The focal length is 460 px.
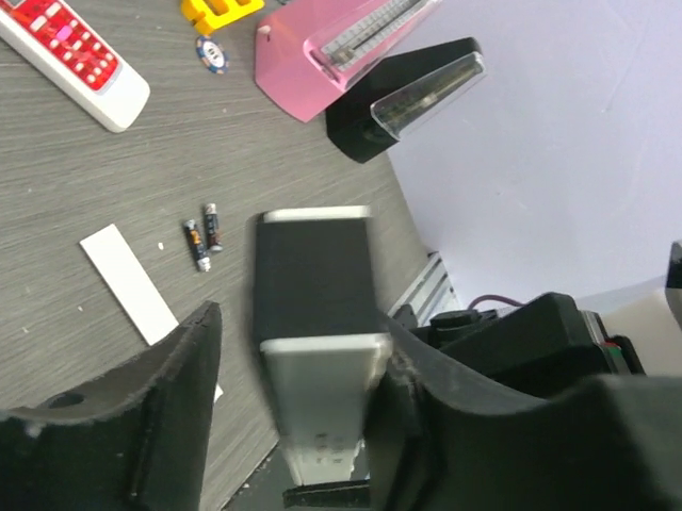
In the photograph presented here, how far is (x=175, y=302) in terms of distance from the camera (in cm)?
33.5

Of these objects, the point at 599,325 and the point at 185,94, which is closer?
the point at 599,325

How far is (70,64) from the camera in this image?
0.29 m

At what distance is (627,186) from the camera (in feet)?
2.27

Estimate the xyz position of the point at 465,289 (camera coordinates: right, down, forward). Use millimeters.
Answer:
(219, 60, 841)

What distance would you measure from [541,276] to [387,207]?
285mm

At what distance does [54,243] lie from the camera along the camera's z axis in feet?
0.89

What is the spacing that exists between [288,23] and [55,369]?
1.389 feet

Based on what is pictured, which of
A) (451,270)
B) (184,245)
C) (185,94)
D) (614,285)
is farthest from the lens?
(451,270)

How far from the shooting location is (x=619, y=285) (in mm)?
741

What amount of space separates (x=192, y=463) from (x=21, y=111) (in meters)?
0.28

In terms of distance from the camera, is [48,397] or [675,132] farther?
[675,132]

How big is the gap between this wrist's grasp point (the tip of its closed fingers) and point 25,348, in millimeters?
187

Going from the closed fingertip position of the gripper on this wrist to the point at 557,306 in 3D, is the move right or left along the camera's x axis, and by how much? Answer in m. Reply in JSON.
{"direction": "right", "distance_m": 0.092}

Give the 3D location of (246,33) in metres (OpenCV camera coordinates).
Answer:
(-0.108, -0.253, 0.514)

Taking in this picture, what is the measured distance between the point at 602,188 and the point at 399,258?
1.029 ft

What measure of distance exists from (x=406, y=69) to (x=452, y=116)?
7.81 inches

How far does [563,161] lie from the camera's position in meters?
0.71

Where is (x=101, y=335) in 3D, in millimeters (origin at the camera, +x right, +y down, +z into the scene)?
(-152, 51, 280)

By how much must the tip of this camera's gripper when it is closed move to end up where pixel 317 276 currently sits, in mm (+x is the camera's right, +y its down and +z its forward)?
(11, -15, -56)

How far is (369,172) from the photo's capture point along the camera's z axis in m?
0.69

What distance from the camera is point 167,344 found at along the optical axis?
0.336ft

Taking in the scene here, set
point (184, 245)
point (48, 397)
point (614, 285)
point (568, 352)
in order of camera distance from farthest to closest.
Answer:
point (614, 285) > point (184, 245) > point (48, 397) > point (568, 352)

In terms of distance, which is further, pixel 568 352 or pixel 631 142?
pixel 631 142

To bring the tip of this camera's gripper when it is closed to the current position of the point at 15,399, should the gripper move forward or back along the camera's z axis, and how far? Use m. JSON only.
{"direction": "forward", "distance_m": 0.082}

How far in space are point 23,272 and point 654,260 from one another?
0.79 metres

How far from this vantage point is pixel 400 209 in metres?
0.76
